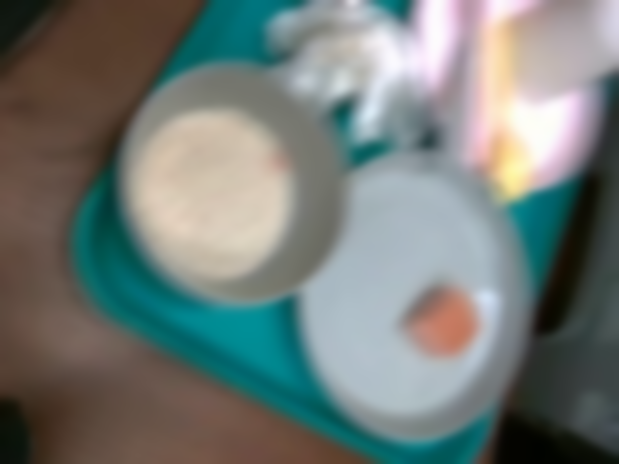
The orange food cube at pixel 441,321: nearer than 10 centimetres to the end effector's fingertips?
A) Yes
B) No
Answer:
B
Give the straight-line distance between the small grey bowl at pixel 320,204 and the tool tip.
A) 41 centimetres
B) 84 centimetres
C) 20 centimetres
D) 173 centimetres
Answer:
C
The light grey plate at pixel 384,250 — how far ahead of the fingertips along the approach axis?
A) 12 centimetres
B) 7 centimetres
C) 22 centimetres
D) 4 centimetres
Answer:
C
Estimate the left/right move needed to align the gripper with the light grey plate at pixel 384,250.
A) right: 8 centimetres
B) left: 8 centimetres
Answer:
A
